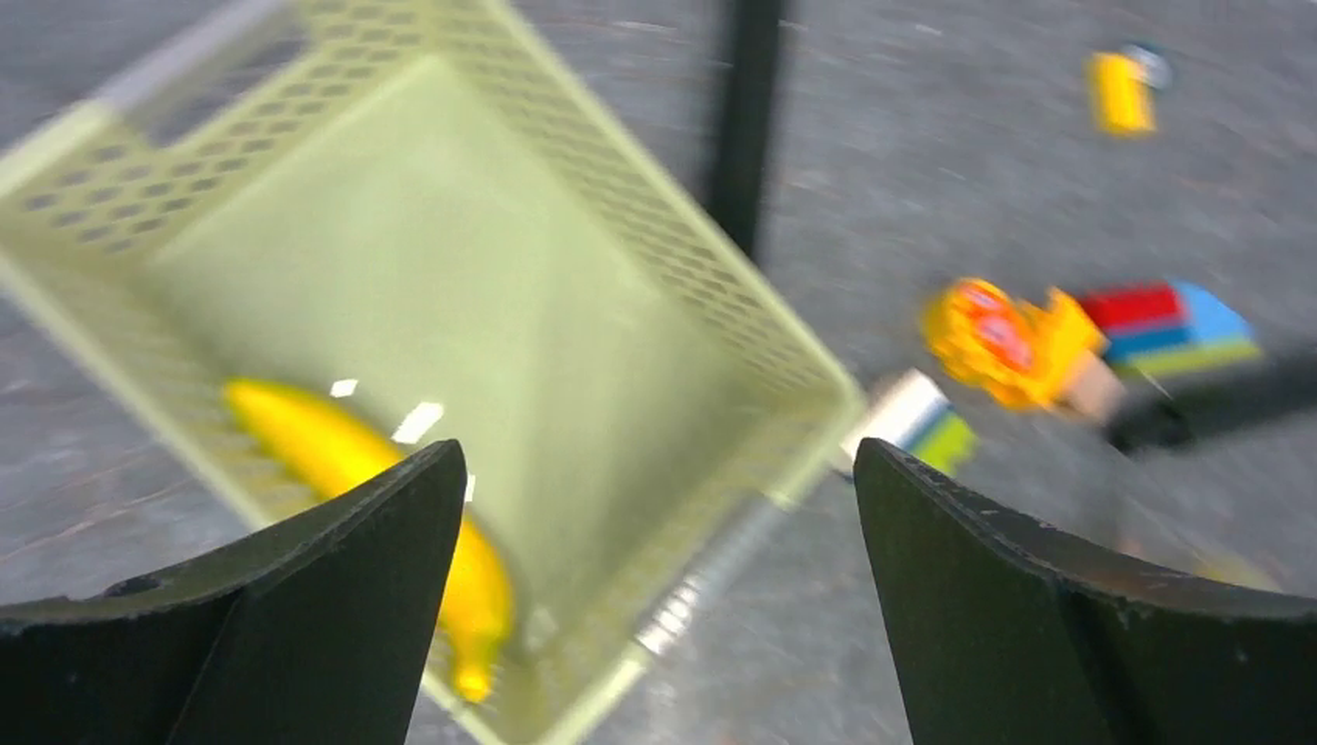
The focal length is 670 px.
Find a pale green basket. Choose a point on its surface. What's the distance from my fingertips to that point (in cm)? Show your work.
Where the fingertips would meet: pixel (660, 458), depth ≈ 14.9 cm
Pale green basket: pixel (345, 200), depth ≈ 33.5 cm
Forward = object depth - fingertip depth = 33.5 - 14.9 = 18.6 cm
Right of the fingertips ≈ -16.1 cm
Down from the fingertips ≈ -10.6 cm
Distance = √(forward² + right² + down²) = √(18.6² + (-16.1)² + (-10.6)²) = 26.8 cm
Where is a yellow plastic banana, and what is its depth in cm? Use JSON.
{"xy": [312, 435], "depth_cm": 28.2}
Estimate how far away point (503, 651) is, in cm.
32.9
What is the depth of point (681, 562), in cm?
29.3
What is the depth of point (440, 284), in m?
0.341
